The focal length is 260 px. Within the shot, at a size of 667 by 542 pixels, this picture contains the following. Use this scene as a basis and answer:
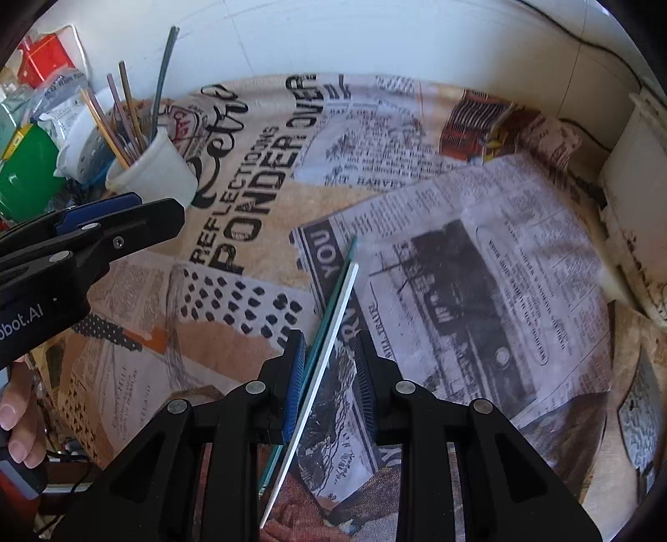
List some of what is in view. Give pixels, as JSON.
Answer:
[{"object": "green container", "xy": [25, 175]}, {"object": "red box", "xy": [45, 58]}]

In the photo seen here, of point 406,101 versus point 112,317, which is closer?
point 112,317

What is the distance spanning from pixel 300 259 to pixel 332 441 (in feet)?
0.480

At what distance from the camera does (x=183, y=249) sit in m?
0.244

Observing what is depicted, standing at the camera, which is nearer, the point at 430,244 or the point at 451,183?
the point at 430,244

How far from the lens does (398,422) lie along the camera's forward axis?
0.222ft

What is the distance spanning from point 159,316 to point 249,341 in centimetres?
11.0

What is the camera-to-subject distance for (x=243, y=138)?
30.6cm

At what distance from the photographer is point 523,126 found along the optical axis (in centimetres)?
21.5

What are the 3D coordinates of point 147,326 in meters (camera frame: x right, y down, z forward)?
(-0.183, 0.052, 0.215)

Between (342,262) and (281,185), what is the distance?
0.111 meters

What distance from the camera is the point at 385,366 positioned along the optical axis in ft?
0.309

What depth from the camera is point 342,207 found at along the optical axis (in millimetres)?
229

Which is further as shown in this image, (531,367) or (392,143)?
(392,143)

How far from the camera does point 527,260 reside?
0.179 m

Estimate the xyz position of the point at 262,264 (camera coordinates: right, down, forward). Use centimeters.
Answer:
(-5.5, -1.0, 21.9)

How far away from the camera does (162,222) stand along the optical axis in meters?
0.094

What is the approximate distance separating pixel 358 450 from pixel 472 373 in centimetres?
9.8
